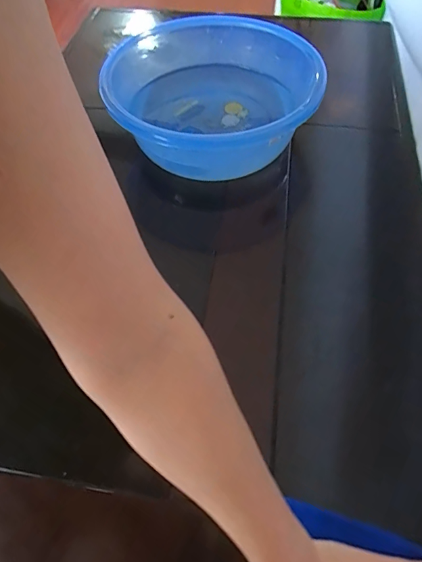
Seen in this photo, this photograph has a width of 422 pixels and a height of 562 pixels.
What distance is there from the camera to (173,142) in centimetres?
52.7

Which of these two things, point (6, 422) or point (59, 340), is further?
point (6, 422)

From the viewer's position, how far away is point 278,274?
629 millimetres

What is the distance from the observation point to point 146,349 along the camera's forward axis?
0.811 feet

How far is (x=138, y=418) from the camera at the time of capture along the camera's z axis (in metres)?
0.263

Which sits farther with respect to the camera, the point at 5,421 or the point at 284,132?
the point at 284,132

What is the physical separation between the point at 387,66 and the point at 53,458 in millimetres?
878

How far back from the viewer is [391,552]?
348 millimetres

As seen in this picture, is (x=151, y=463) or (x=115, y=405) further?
(x=151, y=463)

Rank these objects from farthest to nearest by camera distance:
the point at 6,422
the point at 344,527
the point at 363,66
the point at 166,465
the point at 363,66, the point at 6,422, the point at 344,527, the point at 166,465

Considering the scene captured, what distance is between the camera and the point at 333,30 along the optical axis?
3.083ft

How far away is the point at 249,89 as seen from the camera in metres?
0.691

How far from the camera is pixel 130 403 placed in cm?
25.8

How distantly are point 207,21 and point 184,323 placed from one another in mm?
607

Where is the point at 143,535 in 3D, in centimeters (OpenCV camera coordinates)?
(-12.1, 45.3, 71.8)

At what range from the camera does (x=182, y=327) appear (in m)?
0.259

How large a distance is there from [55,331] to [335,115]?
0.601 metres

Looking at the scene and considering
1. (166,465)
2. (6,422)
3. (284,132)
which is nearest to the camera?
(166,465)

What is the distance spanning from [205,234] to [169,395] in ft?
1.420

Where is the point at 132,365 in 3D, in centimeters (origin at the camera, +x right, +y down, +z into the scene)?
(-4.8, 5.2, 24.8)

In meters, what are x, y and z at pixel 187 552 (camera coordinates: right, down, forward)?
(-0.041, 0.479, 0.714)

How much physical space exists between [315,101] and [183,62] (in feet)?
0.959

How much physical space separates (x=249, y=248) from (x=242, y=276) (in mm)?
46
